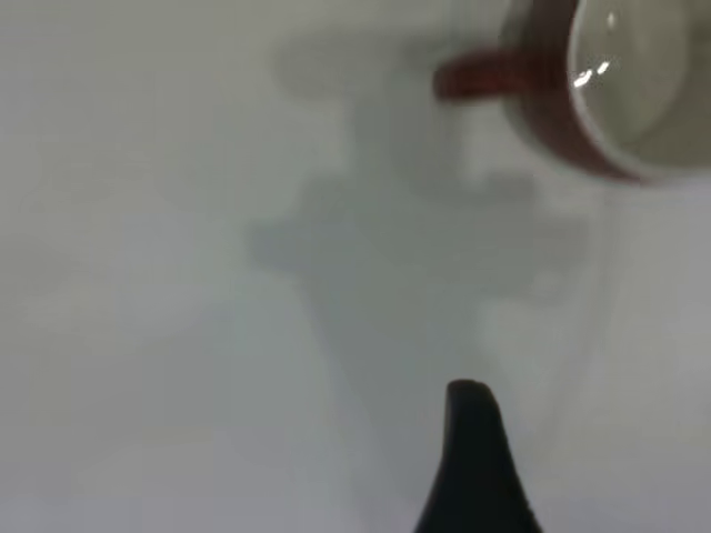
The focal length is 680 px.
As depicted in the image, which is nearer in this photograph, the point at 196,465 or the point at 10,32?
the point at 10,32

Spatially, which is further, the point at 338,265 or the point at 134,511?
the point at 134,511

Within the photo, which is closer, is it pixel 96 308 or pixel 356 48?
pixel 356 48

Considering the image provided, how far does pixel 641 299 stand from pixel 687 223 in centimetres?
4.1

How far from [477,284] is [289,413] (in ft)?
0.386

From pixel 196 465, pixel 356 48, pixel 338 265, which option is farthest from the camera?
pixel 196 465

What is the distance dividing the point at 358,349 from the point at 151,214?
0.122 metres

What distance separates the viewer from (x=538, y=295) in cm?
33.3

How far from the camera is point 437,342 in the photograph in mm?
341

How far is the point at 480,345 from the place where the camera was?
340 mm

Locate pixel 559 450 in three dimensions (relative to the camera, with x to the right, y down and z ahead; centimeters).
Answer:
(10.0, 9.0, 35.0)

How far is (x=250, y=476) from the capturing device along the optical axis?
0.363 m

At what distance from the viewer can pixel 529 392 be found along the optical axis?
344 mm

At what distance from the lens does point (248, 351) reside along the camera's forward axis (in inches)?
13.68

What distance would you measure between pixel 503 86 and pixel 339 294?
4.91 inches

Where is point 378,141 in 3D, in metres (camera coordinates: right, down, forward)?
(0.007, -0.063, 0.322)

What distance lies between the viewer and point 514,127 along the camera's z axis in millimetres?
317

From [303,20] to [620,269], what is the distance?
18.9cm

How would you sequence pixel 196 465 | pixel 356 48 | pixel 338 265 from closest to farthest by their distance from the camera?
pixel 356 48, pixel 338 265, pixel 196 465

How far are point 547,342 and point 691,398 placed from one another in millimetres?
77

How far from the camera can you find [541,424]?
0.348m

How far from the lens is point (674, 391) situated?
34.0 cm

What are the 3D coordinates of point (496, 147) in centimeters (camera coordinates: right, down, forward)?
(6.2, -6.0, 31.9)
